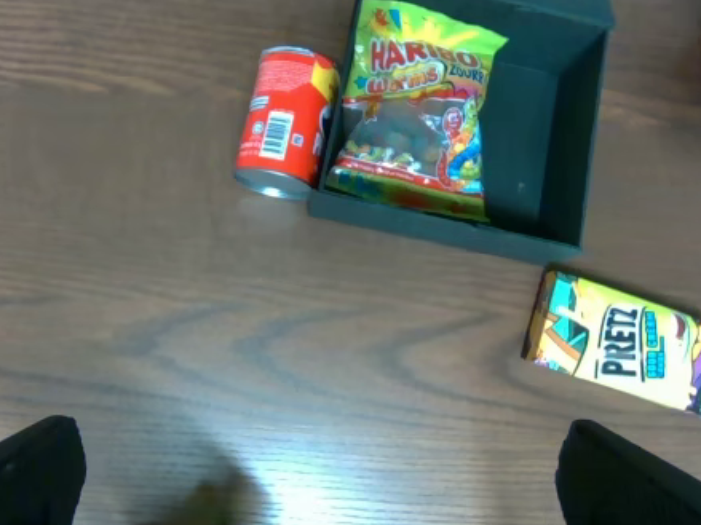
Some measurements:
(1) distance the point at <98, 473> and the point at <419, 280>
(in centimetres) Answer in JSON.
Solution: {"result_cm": 30.7}
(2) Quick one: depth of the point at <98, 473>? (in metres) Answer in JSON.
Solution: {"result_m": 0.403}
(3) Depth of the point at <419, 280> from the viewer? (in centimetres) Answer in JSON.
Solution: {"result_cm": 45.2}
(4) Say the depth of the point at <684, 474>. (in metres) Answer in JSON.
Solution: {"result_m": 0.074}
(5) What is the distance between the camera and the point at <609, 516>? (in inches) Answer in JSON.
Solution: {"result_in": 3.2}
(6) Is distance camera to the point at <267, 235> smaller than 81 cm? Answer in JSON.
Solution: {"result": true}
